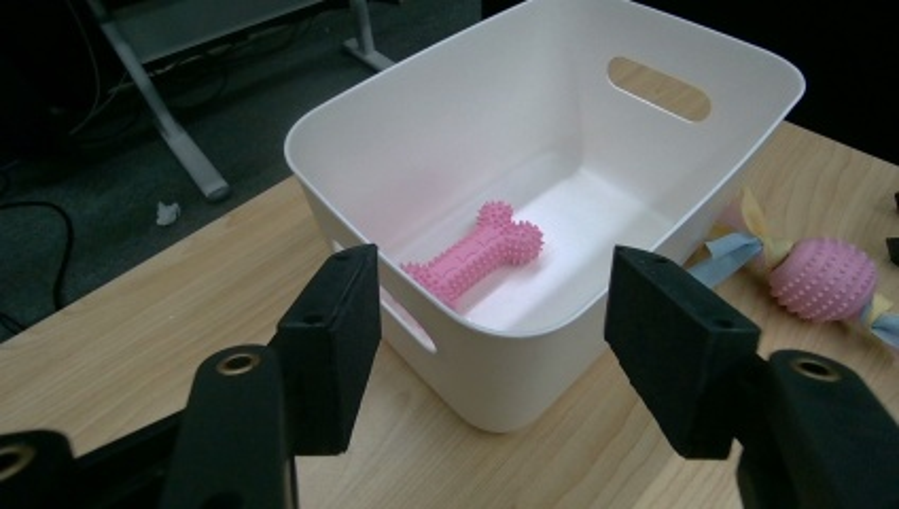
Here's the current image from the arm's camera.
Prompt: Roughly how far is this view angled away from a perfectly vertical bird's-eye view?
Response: About 37 deg

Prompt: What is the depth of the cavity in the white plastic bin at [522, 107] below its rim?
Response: About 14.1 cm

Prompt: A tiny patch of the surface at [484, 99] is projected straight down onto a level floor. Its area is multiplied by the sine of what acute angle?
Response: About 5 deg

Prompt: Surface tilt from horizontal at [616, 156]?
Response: About 86 deg

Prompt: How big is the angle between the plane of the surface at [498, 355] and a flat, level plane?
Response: About 89 deg

